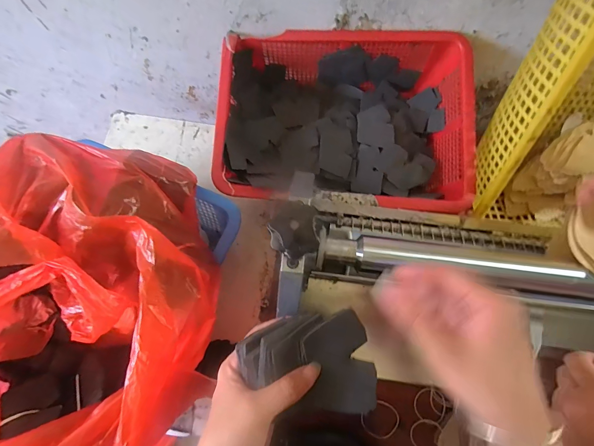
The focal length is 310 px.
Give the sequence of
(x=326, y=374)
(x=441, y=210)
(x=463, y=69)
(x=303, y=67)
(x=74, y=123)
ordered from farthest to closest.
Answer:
(x=74, y=123) > (x=303, y=67) > (x=463, y=69) > (x=441, y=210) > (x=326, y=374)

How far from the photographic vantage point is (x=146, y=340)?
0.943ft

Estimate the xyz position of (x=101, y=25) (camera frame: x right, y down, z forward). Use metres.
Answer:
(-0.330, -0.333, 0.527)

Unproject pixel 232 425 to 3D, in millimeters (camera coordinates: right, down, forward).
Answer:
(-47, 149, 230)

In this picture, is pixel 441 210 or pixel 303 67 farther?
pixel 303 67

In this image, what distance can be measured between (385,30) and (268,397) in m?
0.548

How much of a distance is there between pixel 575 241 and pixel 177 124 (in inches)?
25.92

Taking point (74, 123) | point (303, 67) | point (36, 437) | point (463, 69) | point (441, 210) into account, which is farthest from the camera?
point (74, 123)

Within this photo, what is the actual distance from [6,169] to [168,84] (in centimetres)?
39.1

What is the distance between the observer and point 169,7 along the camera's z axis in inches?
19.20

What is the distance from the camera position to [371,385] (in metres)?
0.261

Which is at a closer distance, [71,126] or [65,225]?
[65,225]

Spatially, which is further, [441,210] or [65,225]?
[441,210]

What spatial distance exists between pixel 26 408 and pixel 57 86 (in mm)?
660

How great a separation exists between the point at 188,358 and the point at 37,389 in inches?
7.80

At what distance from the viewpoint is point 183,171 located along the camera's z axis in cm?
42.4

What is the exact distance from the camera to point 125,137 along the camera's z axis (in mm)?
632

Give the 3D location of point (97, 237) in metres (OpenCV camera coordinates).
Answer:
(-0.204, 0.015, 0.319)

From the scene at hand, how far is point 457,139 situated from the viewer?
1.621 feet

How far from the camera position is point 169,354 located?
308mm

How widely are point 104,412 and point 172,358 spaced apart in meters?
0.085

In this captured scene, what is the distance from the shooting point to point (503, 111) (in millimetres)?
459

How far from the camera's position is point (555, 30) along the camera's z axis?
1.198 feet
